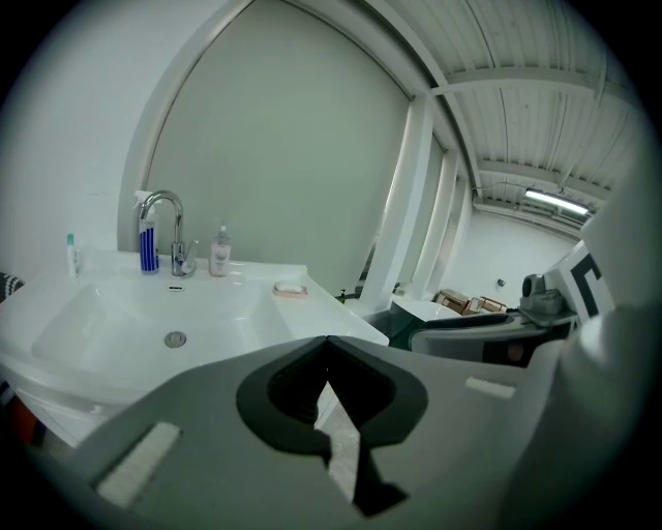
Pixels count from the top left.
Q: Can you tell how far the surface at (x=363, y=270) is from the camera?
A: roughly 138.3 centimetres
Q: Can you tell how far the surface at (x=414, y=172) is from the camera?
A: roughly 110.3 centimetres
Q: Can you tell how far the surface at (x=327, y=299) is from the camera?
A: roughly 54.1 centimetres
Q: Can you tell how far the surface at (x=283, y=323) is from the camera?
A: roughly 38.2 centimetres
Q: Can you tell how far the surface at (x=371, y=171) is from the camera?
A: roughly 105.9 centimetres
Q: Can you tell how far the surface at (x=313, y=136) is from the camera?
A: roughly 72.4 centimetres
